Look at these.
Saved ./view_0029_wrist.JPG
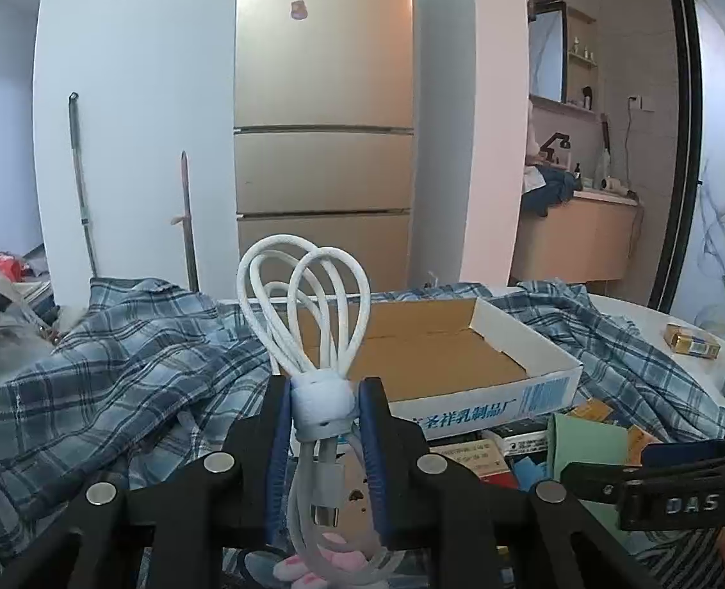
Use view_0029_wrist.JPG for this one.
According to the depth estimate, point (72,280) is 1418 millimeters from the camera.
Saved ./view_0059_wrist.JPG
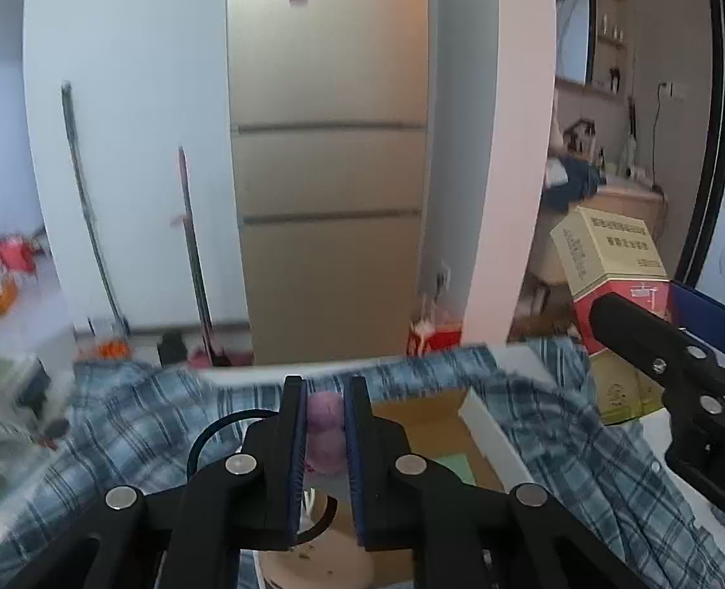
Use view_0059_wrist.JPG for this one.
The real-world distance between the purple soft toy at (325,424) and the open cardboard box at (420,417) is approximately 319 millimeters.
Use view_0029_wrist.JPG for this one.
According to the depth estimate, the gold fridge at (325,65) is 959 millimeters from the camera.
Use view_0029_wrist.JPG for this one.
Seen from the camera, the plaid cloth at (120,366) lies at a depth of 300 millimeters.
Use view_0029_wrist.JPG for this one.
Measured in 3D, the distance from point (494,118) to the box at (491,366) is 1141 millimeters.
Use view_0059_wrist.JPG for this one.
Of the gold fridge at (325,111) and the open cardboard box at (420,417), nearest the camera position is the open cardboard box.
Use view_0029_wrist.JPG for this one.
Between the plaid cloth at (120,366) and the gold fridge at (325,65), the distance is 970 millimeters.
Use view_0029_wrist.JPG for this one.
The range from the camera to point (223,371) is 331 millimeters.
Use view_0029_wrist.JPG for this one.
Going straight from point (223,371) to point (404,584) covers 240 millimeters.
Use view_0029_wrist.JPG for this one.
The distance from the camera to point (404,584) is 158 millimeters.
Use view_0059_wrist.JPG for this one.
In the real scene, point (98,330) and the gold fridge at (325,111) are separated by 1490 millimeters, point to point.
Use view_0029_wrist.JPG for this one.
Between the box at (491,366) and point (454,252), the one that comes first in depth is the box at (491,366).
